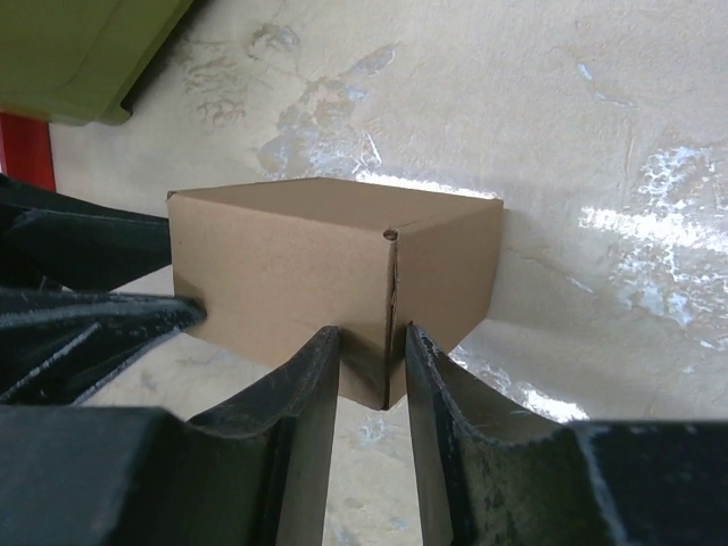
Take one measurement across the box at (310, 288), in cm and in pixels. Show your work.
True size ≈ 14.4 cm
Edges: (173, 271), (486, 310)
Size in pixels = sqrt((486 - 173)^2 + (310 - 271)^2) = 315 px
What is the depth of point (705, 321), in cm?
18.3
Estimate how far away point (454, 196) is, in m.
0.22
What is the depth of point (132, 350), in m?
0.18
